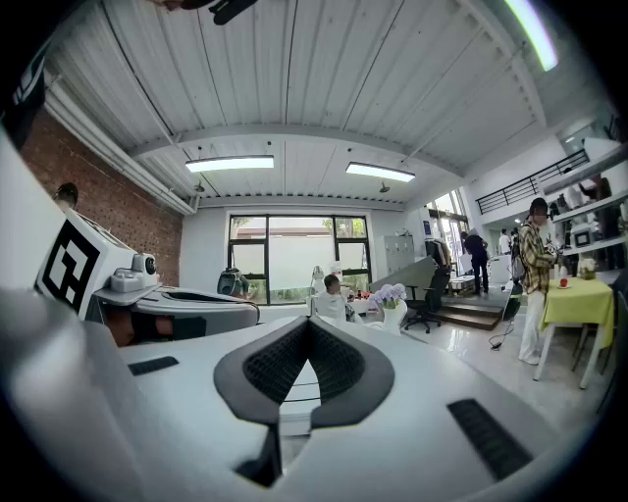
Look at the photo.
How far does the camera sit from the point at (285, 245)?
344 cm
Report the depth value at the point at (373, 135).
163 cm
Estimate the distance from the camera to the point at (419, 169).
223 cm
